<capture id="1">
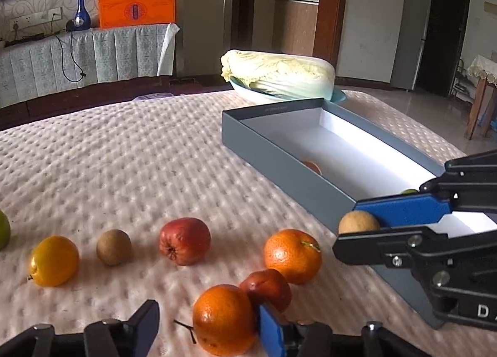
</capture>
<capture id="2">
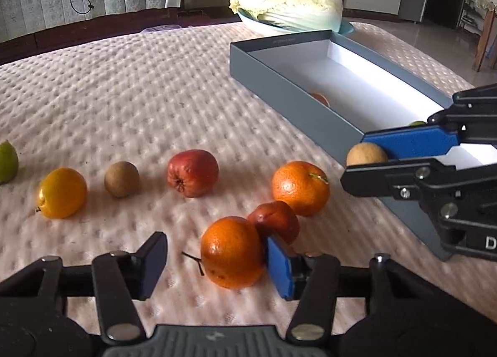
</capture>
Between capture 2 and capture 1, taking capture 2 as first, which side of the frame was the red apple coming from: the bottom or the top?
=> the top
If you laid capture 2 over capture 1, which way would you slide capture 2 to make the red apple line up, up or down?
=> down
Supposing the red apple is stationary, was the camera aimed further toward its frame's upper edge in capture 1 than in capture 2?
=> yes
